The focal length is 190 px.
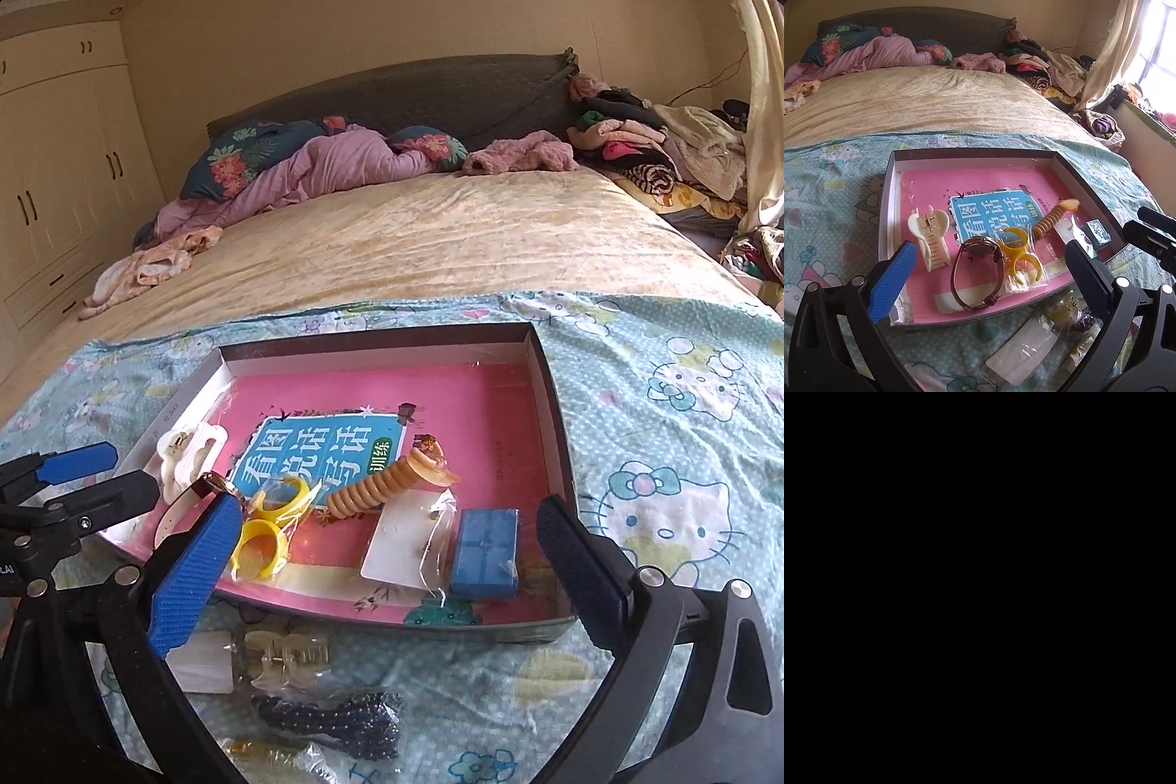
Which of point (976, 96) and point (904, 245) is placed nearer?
point (904, 245)

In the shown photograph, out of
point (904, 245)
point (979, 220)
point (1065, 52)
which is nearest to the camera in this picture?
point (904, 245)

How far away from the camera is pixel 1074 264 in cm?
9.1

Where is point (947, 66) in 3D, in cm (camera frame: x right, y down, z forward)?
(-24.4, -91.1, 107.3)

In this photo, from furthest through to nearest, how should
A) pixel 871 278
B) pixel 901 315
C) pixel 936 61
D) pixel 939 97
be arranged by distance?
1. pixel 936 61
2. pixel 939 97
3. pixel 901 315
4. pixel 871 278

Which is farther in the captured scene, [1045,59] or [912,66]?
[1045,59]

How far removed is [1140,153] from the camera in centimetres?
117.6

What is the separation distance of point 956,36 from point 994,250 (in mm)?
1924

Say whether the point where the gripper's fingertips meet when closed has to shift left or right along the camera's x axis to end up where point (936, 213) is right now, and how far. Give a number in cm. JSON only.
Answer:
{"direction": "left", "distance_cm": 4.9}

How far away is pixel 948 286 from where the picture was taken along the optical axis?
6.43 inches

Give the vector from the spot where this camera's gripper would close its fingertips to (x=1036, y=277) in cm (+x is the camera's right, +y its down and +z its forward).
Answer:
(5.1, 5.2, 4.2)

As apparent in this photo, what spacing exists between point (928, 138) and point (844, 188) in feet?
0.615

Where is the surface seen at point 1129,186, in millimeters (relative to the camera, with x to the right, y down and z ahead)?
(401, -23, 384)

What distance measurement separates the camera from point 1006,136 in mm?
410

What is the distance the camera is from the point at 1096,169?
0.412 metres

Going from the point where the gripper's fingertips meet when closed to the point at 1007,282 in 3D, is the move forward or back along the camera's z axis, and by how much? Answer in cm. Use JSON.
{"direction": "forward", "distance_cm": 3.0}

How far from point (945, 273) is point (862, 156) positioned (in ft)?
0.799

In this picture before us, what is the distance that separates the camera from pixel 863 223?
0.187 meters

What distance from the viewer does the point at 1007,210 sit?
24.5 centimetres

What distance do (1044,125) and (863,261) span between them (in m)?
0.597

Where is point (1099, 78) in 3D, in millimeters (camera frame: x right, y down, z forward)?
(1076, -1073, 1178)

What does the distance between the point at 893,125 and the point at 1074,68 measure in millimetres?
1739

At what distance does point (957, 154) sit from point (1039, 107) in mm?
615

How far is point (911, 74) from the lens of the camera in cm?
79.7

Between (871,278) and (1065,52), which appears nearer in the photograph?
(871,278)

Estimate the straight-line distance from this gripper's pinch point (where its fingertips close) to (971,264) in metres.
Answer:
0.068

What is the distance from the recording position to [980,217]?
0.229 meters
